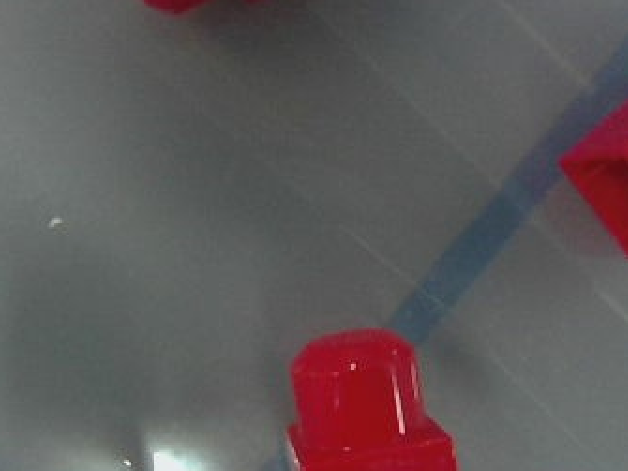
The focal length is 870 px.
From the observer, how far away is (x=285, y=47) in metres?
0.194

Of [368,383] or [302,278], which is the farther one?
[302,278]

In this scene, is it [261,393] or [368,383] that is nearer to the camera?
[368,383]

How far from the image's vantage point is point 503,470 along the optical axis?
0.205 metres

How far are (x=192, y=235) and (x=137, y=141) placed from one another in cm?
2.3

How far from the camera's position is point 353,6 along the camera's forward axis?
0.195 m

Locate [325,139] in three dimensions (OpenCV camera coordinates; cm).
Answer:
(0.2, -2.1, 19.6)

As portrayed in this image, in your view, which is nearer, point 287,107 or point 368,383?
point 368,383

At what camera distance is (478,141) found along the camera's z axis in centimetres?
20.0

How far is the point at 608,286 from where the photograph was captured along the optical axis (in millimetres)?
206

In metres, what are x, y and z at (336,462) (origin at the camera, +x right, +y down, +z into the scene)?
(0.004, 0.043, 0.162)

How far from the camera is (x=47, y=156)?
0.617ft

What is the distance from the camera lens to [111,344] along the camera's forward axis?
191 mm

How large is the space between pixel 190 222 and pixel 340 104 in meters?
0.042

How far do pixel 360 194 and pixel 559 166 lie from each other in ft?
0.153

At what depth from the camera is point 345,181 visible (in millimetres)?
197

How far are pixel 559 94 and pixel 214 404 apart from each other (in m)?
0.106

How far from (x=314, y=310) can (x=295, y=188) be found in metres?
0.028

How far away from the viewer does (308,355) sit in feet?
0.567

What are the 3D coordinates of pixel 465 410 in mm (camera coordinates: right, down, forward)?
(36, 41, 203)

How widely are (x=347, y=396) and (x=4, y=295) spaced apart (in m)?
0.079
